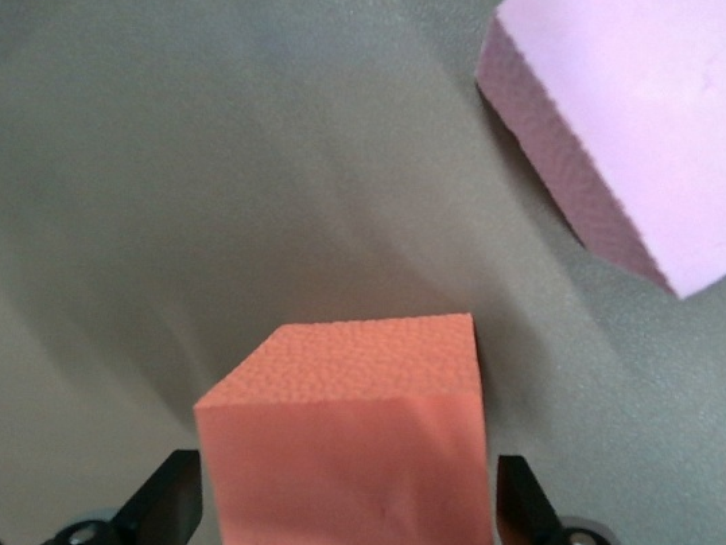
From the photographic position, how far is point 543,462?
159 mm

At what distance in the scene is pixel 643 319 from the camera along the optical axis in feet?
0.479

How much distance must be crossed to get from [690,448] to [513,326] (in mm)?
65

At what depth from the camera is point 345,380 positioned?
112 millimetres

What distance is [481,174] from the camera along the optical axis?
14.7cm

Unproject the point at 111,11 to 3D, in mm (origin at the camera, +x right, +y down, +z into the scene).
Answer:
(-73, -76, 156)

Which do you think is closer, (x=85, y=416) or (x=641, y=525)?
(x=641, y=525)

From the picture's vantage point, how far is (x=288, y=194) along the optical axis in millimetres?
157

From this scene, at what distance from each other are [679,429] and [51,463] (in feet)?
0.696

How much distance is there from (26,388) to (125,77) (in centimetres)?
11.3

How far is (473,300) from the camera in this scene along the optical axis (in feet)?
0.504

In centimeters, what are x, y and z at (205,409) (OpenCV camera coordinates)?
(-3.2, 2.8, 10.7)

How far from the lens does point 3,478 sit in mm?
195

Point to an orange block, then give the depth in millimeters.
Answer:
(353, 475), 104 millimeters

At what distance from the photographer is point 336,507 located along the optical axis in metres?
0.106

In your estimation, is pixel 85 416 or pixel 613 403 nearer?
pixel 613 403

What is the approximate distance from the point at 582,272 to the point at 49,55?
6.74 inches

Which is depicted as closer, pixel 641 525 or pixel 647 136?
pixel 647 136
